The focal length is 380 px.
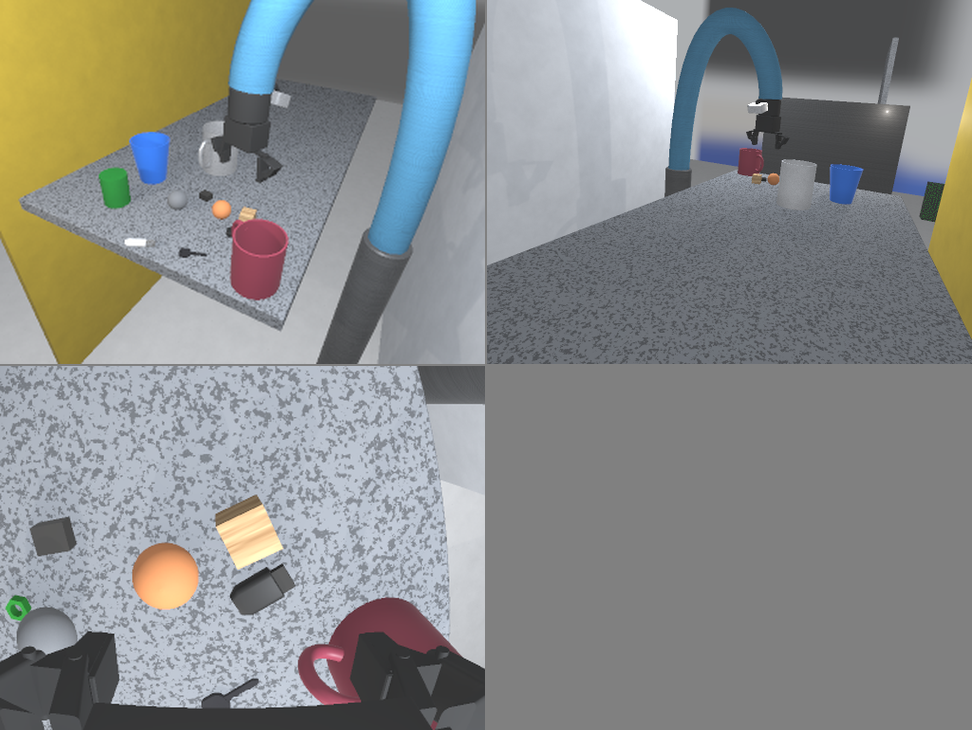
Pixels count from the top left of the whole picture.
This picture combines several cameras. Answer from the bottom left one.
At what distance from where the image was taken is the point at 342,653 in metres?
0.247

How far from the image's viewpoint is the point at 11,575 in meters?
0.236

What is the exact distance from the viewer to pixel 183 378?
0.207 metres

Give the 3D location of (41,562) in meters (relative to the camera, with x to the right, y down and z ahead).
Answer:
(-0.136, 0.010, 0.235)

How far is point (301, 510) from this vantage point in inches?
9.41

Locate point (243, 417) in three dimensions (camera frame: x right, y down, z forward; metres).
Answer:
(0.002, -0.077, 0.217)

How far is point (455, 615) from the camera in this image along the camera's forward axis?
128.8 cm

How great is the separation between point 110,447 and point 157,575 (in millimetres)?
84

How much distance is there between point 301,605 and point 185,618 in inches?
3.17

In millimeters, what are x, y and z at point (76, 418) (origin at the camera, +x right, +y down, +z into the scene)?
(-99, -79, 208)

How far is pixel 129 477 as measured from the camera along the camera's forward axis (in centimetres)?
22.3

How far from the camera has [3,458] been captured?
0.688ft

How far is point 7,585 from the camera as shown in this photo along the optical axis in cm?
23.8

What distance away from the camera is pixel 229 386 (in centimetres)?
21.1
